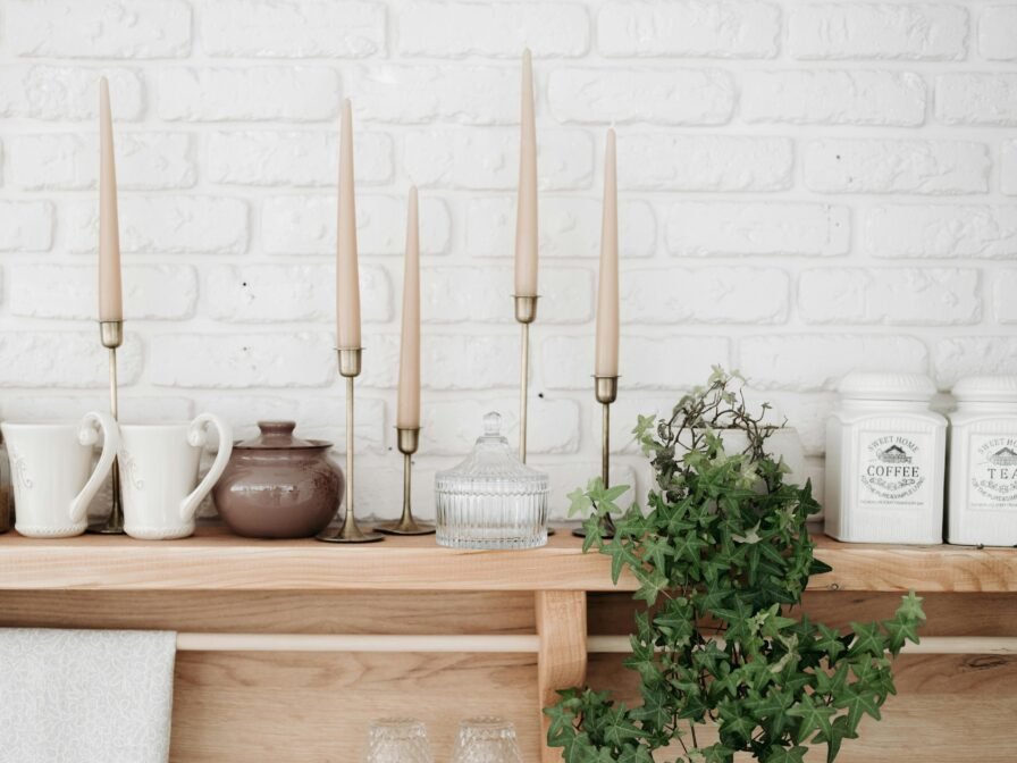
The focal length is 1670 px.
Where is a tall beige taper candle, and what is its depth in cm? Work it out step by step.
Location: (346, 242)
Edges: (344, 100), (349, 346)
Size in the image = √((349 − 344)² + (346 − 100)²) = 246 px
Physical size ≈ 24.1 cm
Distance from the camera = focal length × physical size ÷ size in the image = 1670 × 24.1 ÷ 246 = 163.6 cm
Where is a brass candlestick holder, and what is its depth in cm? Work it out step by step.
Location: (112, 344)
Edges: (112, 321), (112, 533)
Size in the image = 533 − 321 = 212 px
Physical size ≈ 21.2 cm
Distance from the camera = focal length × physical size ÷ size in the image = 1670 × 21.2 ÷ 212 = 167.0 cm
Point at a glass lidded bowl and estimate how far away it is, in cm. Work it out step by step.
Location: (492, 497)
Edges: (490, 413), (492, 548)
Size in the image = √((492 − 490)² + (548 − 413)²) = 135 px
Physical size ≈ 13.1 cm
Distance from the camera = focal length × physical size ÷ size in the image = 1670 × 13.1 ÷ 135 = 162.1 cm
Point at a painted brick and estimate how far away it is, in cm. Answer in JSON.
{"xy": [39, 359], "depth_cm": 174.6}
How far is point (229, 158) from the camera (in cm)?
174.5
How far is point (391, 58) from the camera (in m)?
1.744
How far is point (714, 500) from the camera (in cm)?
154.8
